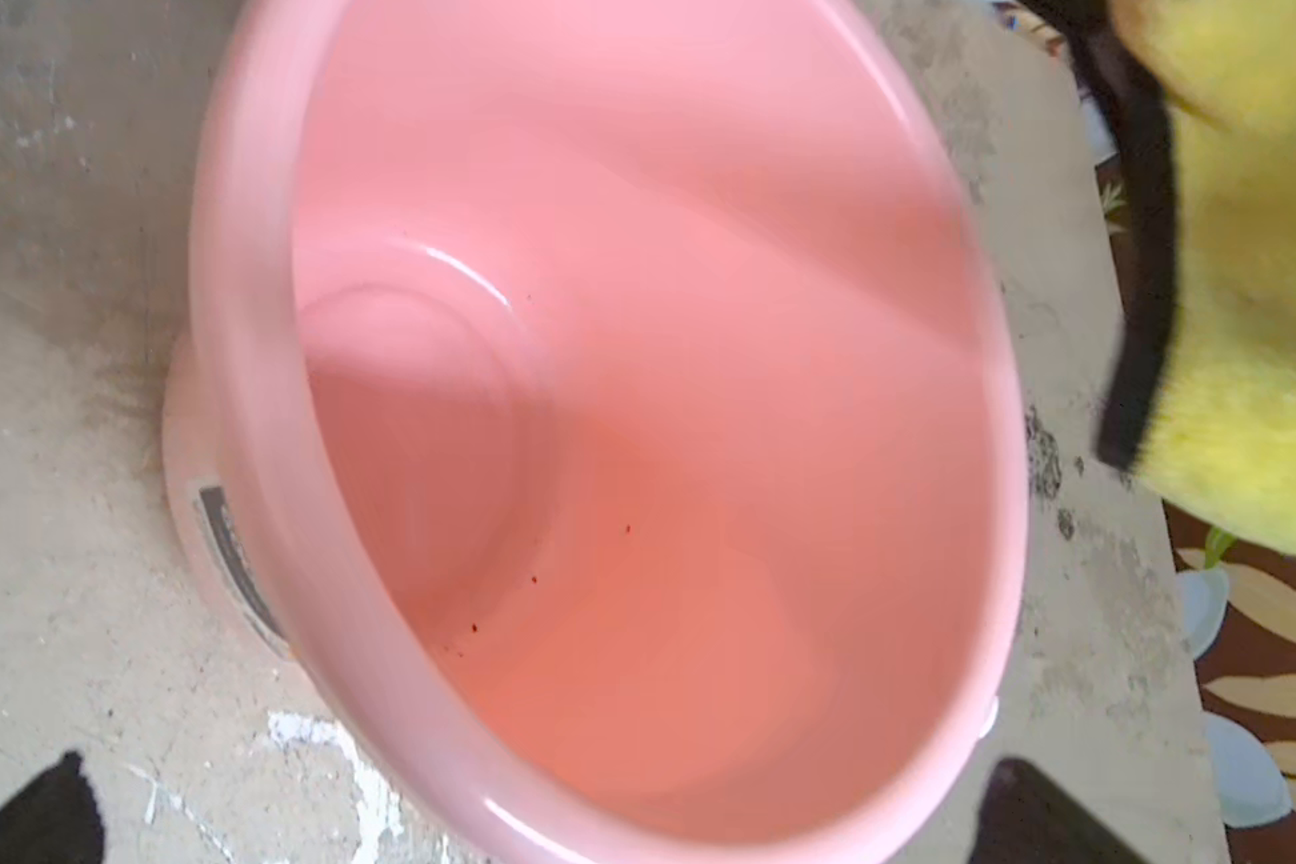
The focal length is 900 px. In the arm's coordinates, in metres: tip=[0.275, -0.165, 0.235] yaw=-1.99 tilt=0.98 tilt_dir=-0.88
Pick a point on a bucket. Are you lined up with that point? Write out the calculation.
Bucket: pixel (595, 419)
Going straight down, the gripper lands at: (374, 781)
Gap right in the image ≈ 0.133 m
Gap up in the image ≈ 0.097 m
Image right, in the arm's axes = (cos(yaw), sin(yaw)) = (cos(-1.99), sin(-1.99)) = (-0.407, -0.913)
Image up, in the arm's axes = (-sin(yaw), cos(yaw)) = (0.913, -0.407)
Move = gap right × image right + gap up × image up = 0.133 × (-0.407, -0.913) + 0.097 × (0.913, -0.407) = (0.034, -0.161) m
Goal = tip + move = (0.275, -0.165) + (0.034, -0.161) = (0.309, -0.326) m
Distance to move = √(0.034² + (-0.161)²) = 0.165 m
Lined up (within 0.02 m)? 0.165 ≥ 0.02, so no
